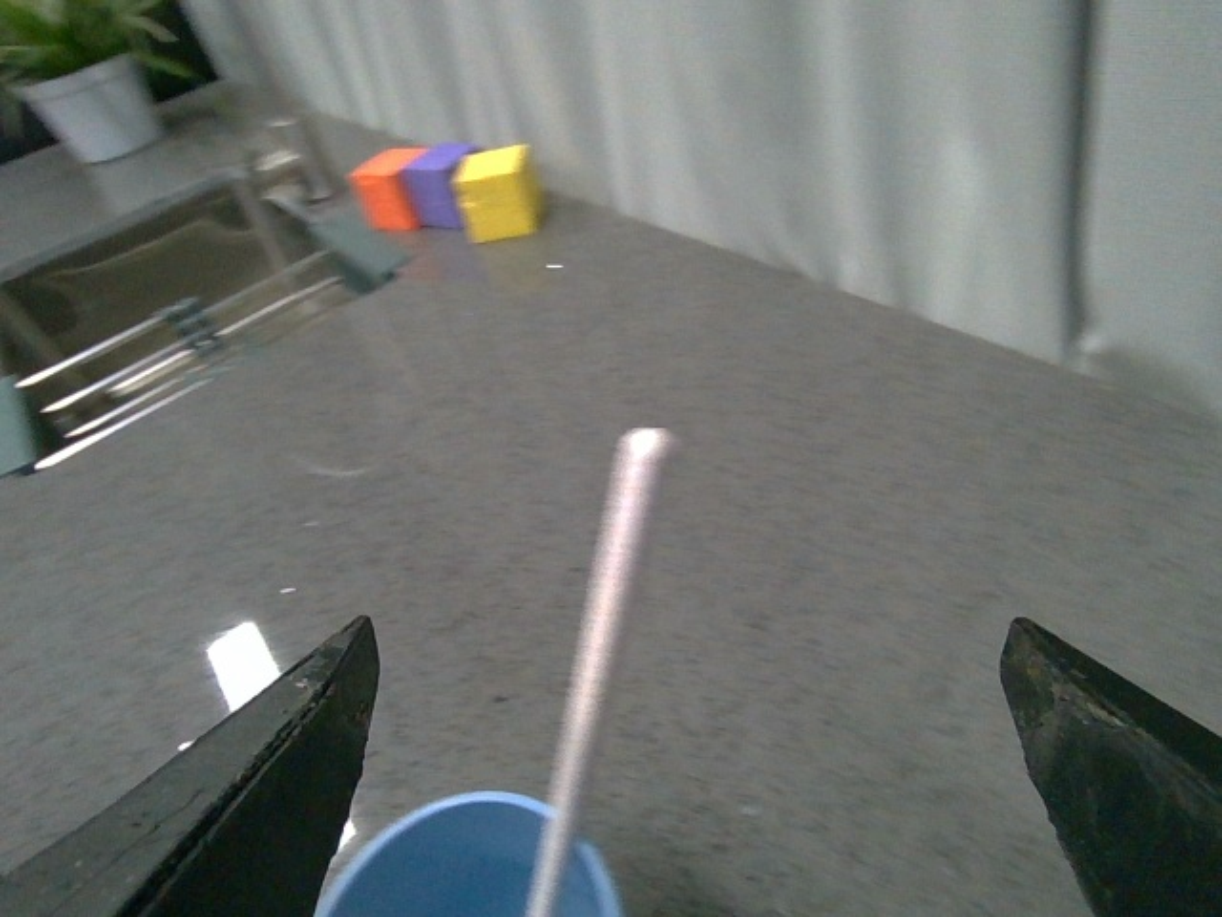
Compared to 5.7 inches, is the yellow block located at (499, 195) wider? (yes/no)
=> No
Farther one, the potted plant or the yellow block located at (499, 195)?
=> The potted plant
